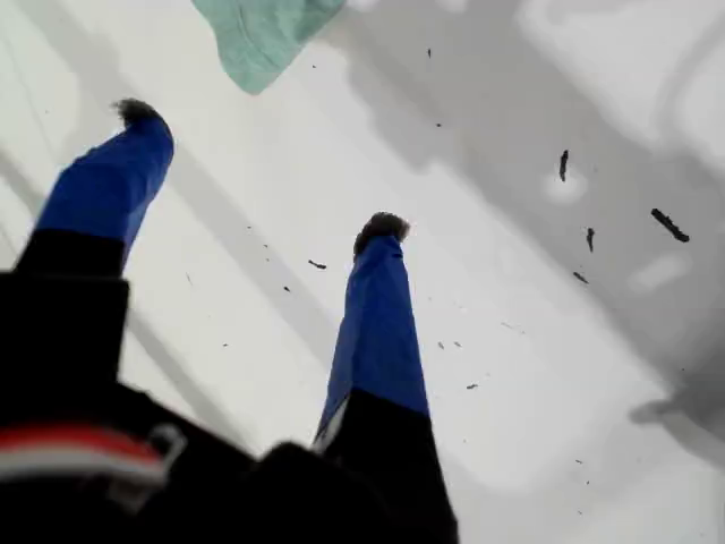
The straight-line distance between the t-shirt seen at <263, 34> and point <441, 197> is 10 centimetres.
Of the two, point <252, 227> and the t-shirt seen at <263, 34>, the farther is point <252, 227>.
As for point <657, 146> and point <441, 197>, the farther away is point <441, 197>.
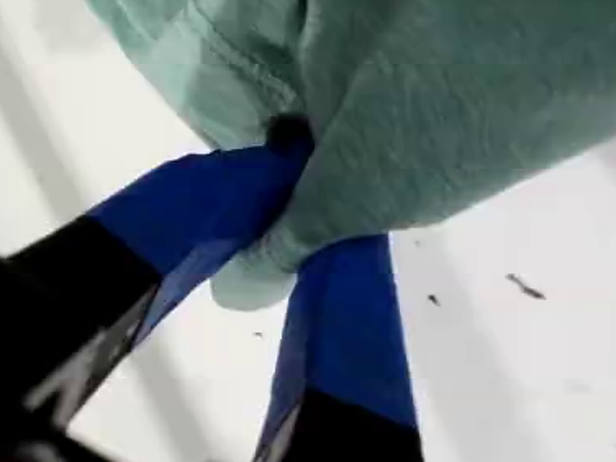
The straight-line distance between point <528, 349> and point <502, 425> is 4 centimetres.
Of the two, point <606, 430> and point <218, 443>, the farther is point <218, 443>.
